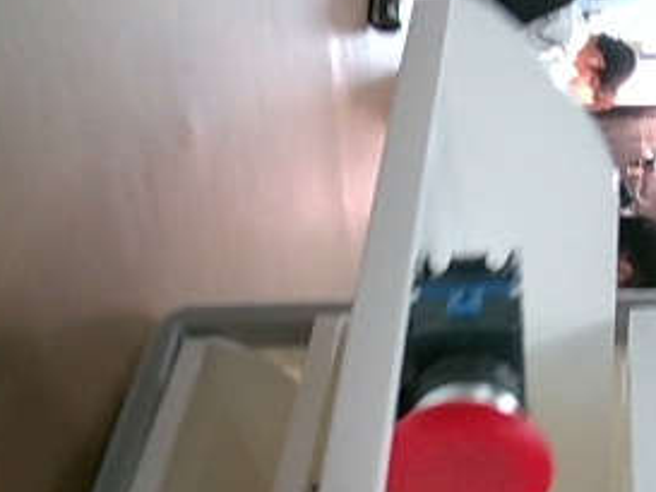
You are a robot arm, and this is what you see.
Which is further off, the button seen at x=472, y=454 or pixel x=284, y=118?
pixel x=284, y=118
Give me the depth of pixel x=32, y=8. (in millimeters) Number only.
344
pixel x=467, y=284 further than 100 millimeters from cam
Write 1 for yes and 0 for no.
1
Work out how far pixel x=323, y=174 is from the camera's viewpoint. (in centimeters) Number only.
70.7
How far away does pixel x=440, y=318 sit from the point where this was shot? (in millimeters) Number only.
211
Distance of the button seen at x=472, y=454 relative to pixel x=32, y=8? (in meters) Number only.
0.240
